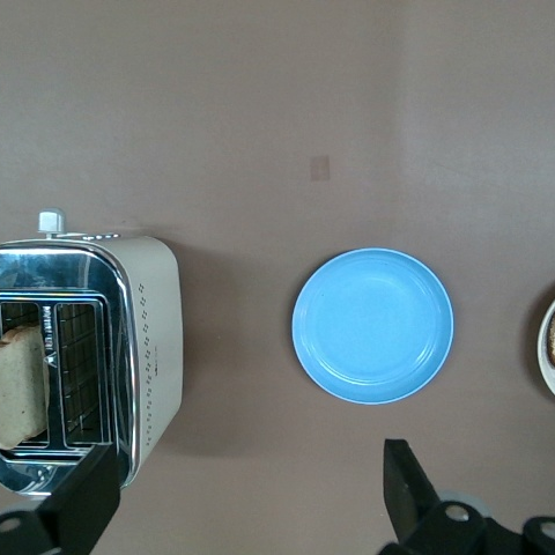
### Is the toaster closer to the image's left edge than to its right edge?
Yes

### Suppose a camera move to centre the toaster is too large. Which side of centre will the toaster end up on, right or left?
Right

